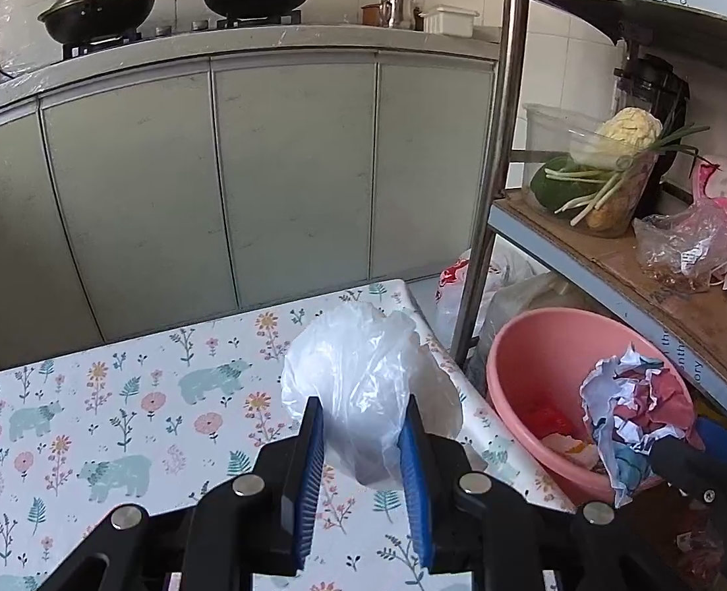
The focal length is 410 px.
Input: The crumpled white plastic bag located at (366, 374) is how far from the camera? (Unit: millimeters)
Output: 112 mm
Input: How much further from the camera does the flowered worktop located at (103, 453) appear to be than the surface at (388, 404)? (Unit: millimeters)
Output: 146 mm
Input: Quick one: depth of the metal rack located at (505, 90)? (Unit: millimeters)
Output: 531 mm
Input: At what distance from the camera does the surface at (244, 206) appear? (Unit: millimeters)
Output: 942 mm
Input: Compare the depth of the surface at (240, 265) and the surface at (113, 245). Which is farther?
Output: The surface at (240, 265)
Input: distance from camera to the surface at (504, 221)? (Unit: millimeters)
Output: 608 mm
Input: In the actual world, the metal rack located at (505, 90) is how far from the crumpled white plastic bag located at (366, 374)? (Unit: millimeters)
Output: 575 mm
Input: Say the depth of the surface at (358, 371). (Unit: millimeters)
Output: 113 mm
